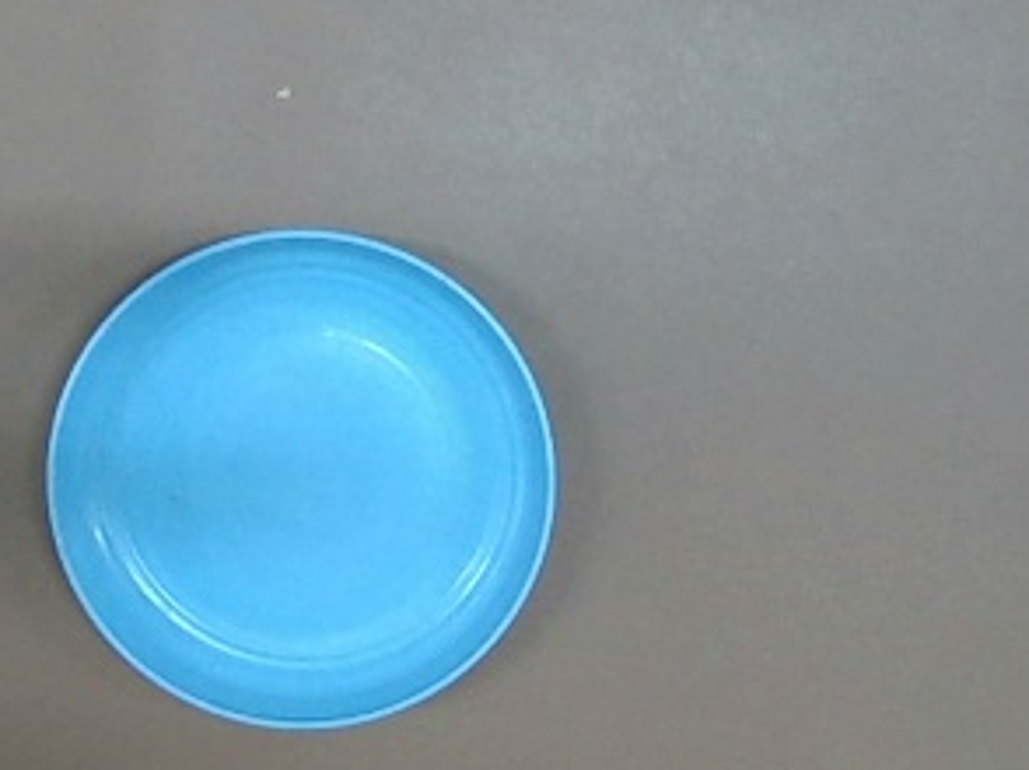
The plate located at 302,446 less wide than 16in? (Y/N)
Y
